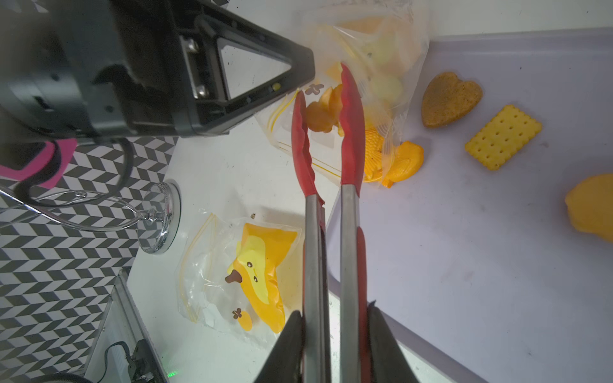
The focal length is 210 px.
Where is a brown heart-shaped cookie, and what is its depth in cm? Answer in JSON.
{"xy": [450, 99], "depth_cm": 20.1}
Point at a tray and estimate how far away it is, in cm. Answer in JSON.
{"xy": [497, 265], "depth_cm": 17.5}
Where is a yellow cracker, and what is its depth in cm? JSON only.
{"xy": [502, 136], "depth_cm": 18.2}
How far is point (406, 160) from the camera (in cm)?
20.6
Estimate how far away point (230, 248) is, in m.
0.318
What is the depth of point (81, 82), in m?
0.092
